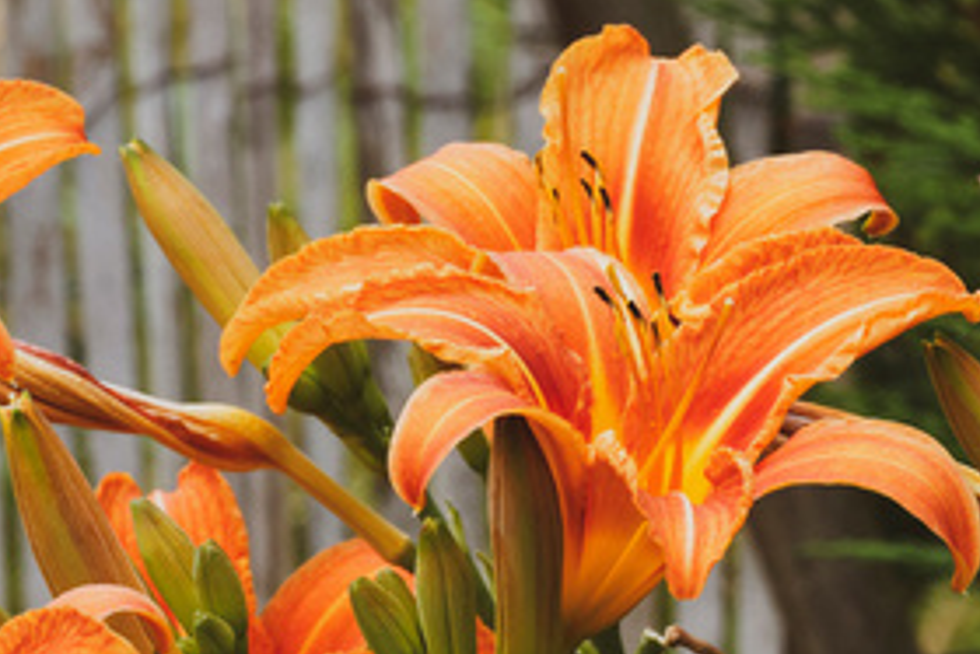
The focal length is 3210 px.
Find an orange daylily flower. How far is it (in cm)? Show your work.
Location: (635, 323)
Edge pixels: (285, 260), (964, 470)
Apparent size = √((964 − 285)² + (470 − 260)²) = 711 px
Real size ≈ 11.0 cm
Depth = focal length × real size ÷ apparent size = 3210 × 11.0 ÷ 711 = 49.7 cm
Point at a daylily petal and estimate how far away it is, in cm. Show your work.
Location: (782, 340)
Edge pixels: (631, 445), (911, 253)
Apparent size = √((911 − 631)² + (445 − 253)²) = 340 px
Real size ≈ 5.2 cm
Depth = focal length × real size ÷ apparent size = 3210 × 5.2 ÷ 340 = 49.1 cm
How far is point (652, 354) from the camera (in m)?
0.506
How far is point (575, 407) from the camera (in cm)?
49.2
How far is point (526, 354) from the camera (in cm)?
48.4
